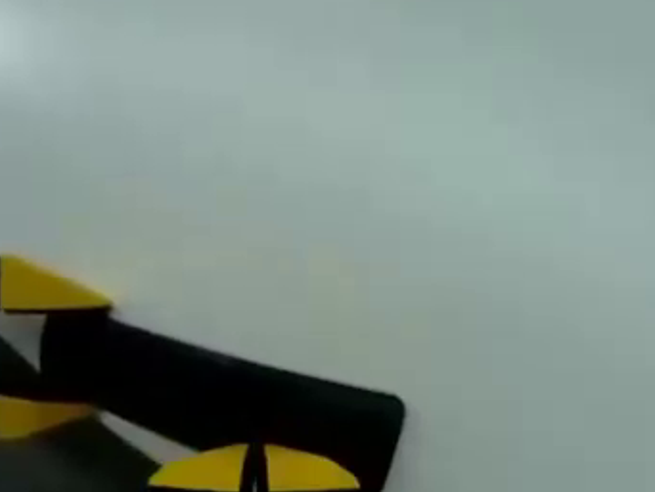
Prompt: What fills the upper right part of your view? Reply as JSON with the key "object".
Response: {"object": "plain pale grey surface"}

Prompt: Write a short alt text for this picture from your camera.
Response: Black and yellow parts at the lower left against a plain pale grey background.

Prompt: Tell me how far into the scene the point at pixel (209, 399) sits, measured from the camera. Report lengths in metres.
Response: 0.132

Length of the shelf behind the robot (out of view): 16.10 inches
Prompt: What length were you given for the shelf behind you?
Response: The shelf behind me is given as 16.10 inches long.

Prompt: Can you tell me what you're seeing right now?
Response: I see a long black piece with a rounded corner and some yellow pieces near the bottom left, with an otherwise empty pale surface behind them.

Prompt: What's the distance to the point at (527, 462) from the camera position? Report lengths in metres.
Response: 0.121

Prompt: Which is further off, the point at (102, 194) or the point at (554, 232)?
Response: point at (102, 194)

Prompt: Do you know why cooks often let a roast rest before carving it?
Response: Resting lets the juices settle back through the meat, so less runs out when it is carved.

